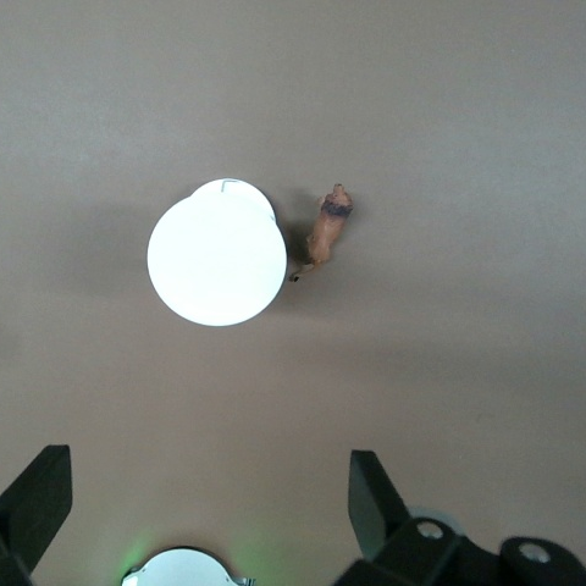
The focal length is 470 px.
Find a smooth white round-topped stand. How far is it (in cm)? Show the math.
Pixel: (216, 249)
Opposite edges: (193, 193), (239, 322)
Size in the image = √((239 - 193)² + (322 - 193)²) = 137 px
Real size ≈ 11.3 cm
Distance from the camera = focal length × real size / size in the image = 470 × 11.3 / 137 = 38.8 cm
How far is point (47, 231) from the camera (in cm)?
61.6
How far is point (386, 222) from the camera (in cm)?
60.4
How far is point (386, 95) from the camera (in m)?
0.57
